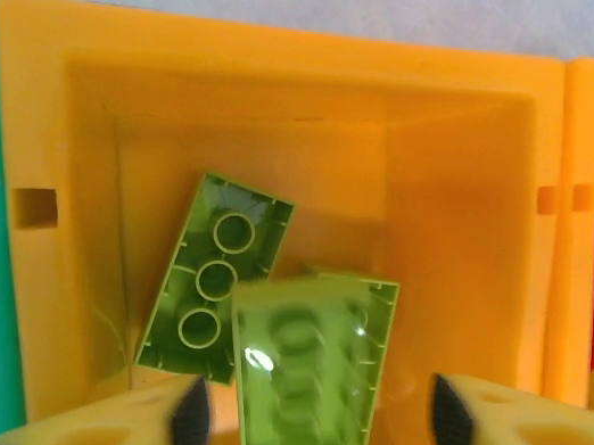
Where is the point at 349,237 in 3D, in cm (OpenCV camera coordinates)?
(2.1, 0.6, 17.6)

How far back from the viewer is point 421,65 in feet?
0.316

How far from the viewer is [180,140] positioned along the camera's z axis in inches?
6.02

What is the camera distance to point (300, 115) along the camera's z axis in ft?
0.495

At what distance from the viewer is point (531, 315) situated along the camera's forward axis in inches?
4.31

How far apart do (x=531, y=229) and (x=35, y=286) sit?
107 millimetres

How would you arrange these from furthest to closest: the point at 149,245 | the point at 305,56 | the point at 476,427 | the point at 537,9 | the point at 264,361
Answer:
the point at 537,9 > the point at 149,245 > the point at 264,361 > the point at 305,56 > the point at 476,427

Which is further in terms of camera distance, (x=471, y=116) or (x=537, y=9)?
(x=537, y=9)

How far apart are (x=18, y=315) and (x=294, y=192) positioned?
0.343 feet

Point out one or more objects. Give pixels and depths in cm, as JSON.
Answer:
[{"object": "blurred lime brick", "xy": [312, 376], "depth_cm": 12.4}]

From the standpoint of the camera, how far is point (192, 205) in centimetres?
13.6

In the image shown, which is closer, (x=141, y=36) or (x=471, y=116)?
(x=141, y=36)

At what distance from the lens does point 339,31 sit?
6.66 inches

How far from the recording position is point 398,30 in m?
0.175

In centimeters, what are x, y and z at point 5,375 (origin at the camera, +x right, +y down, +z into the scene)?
(-5.1, 2.7, 7.9)

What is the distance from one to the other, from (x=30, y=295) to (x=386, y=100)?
8.9 centimetres

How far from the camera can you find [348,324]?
12.2cm
